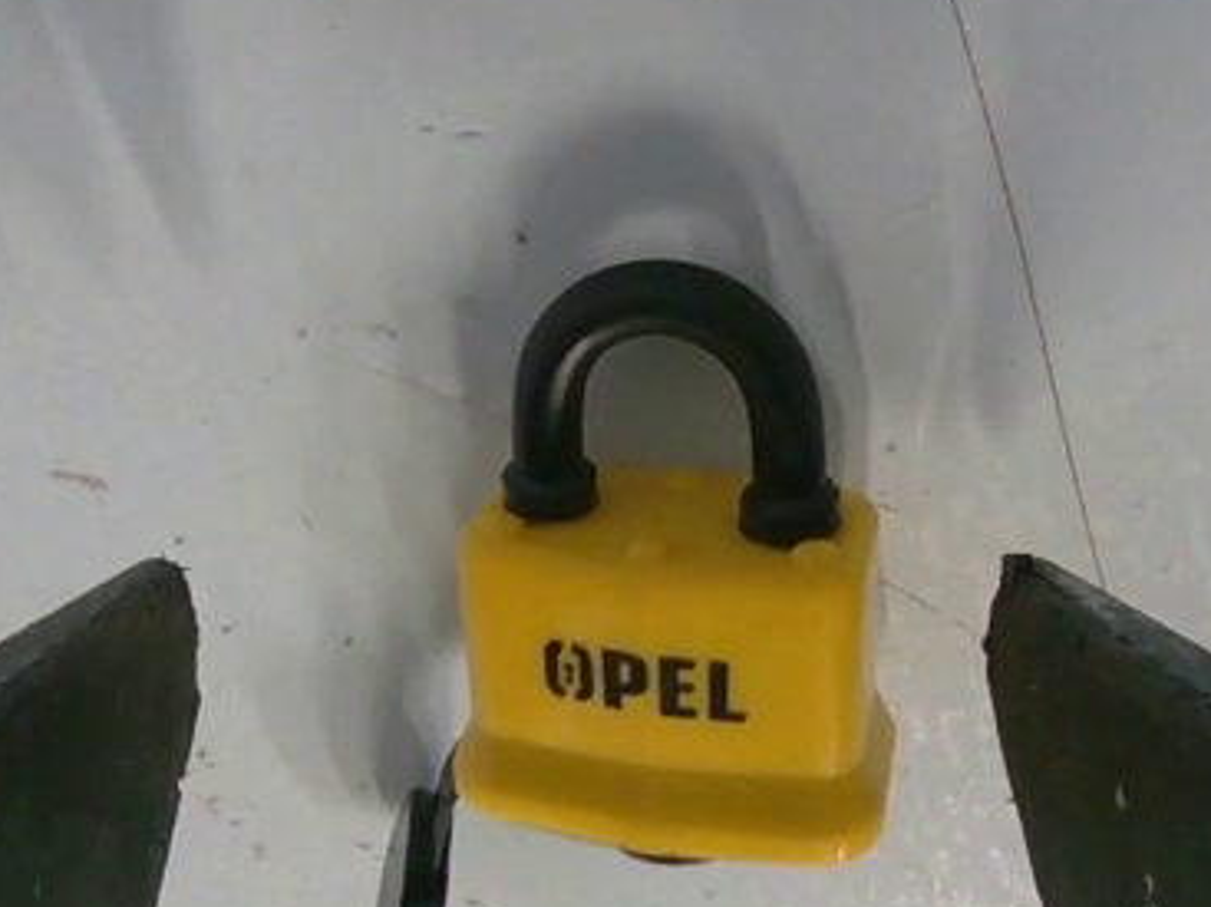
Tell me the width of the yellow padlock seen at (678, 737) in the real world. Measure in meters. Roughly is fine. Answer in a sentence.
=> A gripper closing on the yellow padlock seen at (678, 737) needs an opening of about 0.04 m.
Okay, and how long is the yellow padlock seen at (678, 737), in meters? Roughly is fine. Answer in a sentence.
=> In real life, the yellow padlock seen at (678, 737) is about 0.06 m long.
